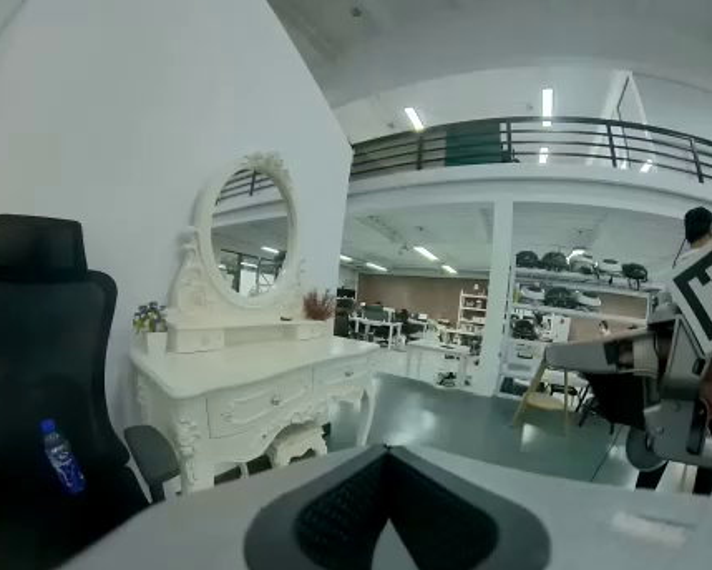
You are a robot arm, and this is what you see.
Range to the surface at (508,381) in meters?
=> 2.60 meters
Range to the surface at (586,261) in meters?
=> 2.11 meters
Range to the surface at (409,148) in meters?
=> 3.57 meters
